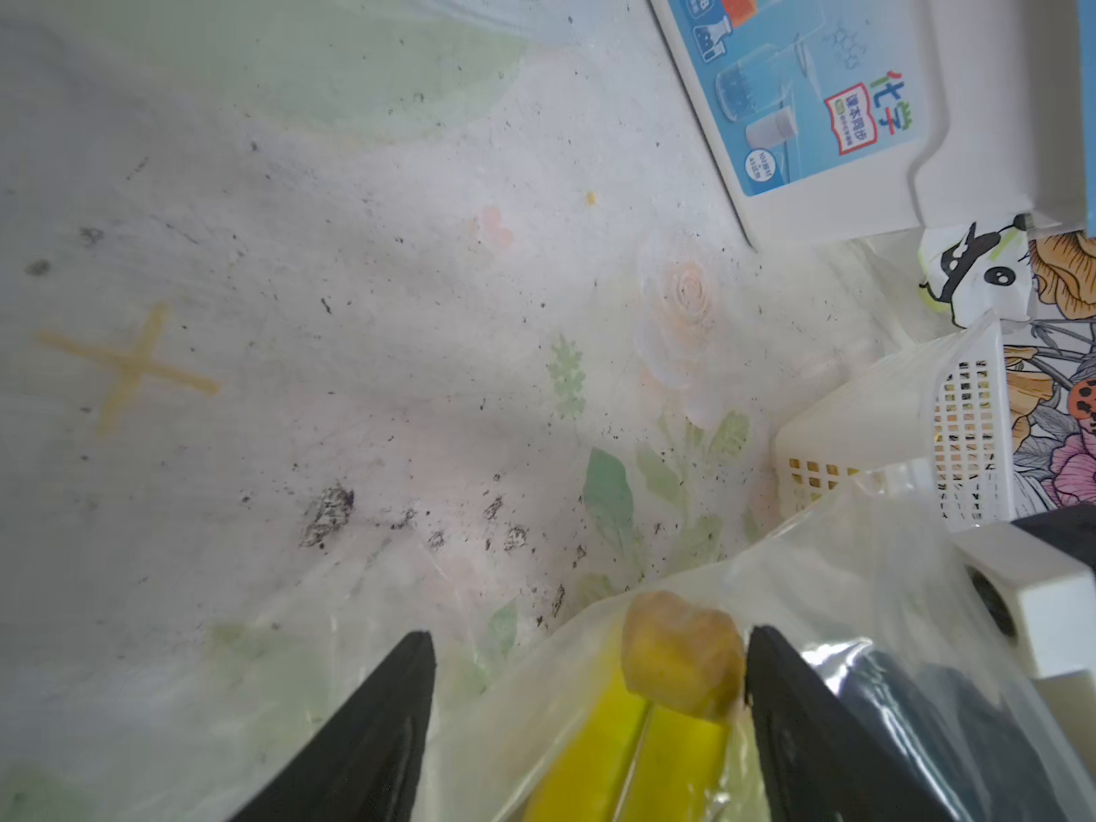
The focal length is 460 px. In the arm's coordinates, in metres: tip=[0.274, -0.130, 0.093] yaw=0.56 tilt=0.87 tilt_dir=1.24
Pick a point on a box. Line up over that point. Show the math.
Box: pixel (844, 106)
Spot straight below the gripper: (427, 561)
Offset right in the picture ≈ 0.182 m
Offset up in the picture ≈ 0.193 m
Picture right, in the arm's axes = (cos(yaw), sin(yaw)) = (cos(0.56), sin(0.56)) = (0.847, 0.531)
Picture up, in the arm's axes = (-sin(yaw), cos(yaw)) = (-0.531, 0.847)
Move = offset right × picture right + offset up × picture up = 0.182 × (0.847, 0.531) + 0.193 × (-0.531, 0.847) = (0.052, 0.260) m
Target = tip + move = (0.274, -0.130) + (0.052, 0.260) = (0.326, 0.130) m
Length of the move = √(0.052² + 0.260²) = 0.265 m
Lined up before moving (within 0.02 m)? 0.265 ≥ 0.02, so no
